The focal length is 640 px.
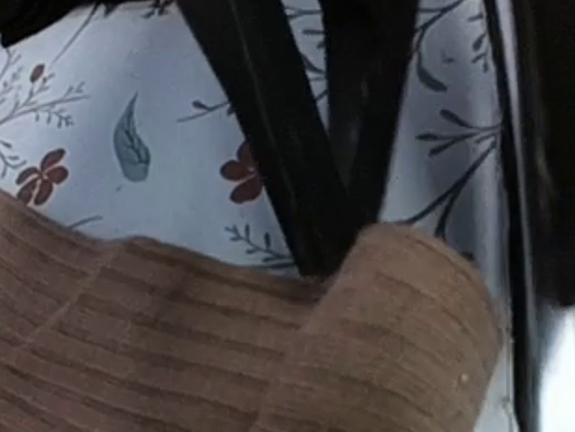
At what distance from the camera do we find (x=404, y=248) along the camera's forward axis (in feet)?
0.29

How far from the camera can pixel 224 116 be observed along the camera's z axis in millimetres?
162

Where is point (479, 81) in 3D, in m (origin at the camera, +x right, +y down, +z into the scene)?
(0.047, -0.034, 0.150)

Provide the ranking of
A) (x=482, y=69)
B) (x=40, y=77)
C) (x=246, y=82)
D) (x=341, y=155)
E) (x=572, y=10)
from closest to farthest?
(x=572, y=10) → (x=246, y=82) → (x=341, y=155) → (x=482, y=69) → (x=40, y=77)

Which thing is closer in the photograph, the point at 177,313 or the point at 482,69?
the point at 177,313

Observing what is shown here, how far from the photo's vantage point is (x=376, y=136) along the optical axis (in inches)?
4.89

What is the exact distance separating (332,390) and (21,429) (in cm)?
7.5

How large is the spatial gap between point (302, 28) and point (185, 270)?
80mm

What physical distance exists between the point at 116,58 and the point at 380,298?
0.438 ft

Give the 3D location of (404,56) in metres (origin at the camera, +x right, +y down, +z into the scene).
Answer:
(0.025, -0.034, 0.131)

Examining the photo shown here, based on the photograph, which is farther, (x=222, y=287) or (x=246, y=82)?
(x=222, y=287)

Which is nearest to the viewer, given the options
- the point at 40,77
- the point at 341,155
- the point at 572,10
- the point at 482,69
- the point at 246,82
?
the point at 572,10

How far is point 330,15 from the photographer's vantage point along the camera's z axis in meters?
0.13

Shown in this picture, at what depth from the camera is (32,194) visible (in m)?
0.16

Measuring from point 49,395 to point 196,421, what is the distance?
0.04 meters

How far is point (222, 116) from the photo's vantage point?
162mm

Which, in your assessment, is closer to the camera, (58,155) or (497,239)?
(497,239)

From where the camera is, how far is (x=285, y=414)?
0.276ft

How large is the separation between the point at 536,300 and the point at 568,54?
0.209 ft

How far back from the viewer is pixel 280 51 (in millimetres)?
99

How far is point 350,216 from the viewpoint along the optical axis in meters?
0.11

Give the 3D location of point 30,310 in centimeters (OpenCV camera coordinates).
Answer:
(-6.0, 2.1, 14.0)

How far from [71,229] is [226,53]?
7.4 centimetres
